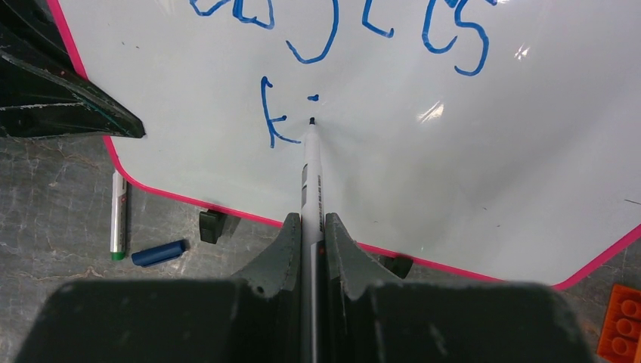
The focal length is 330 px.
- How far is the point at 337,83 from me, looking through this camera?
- ~6.5 inches
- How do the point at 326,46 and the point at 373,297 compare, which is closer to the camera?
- the point at 373,297
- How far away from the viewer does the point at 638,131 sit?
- ~5.9 inches
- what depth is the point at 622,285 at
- ~11.0 inches
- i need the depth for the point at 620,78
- ~5.4 inches
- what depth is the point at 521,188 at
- ~7.3 inches
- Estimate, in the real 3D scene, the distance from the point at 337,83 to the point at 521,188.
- ~4.8 inches
